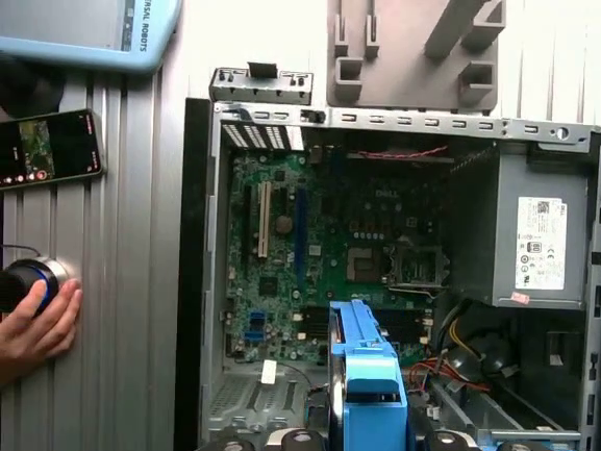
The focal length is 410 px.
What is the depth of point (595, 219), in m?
0.339
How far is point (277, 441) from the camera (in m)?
0.117
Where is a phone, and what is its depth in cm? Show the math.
Position in the image: (49, 148)
Edge pixels: (42, 115), (52, 181)
Size in pixels = √((52 - 42)² + (181 - 115)²) = 67 px
Physical size ≈ 7.8 cm
Depth = focal length · physical size / size in pixels = 410 · 7.8 / 67 = 47.7 cm
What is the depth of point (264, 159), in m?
0.480
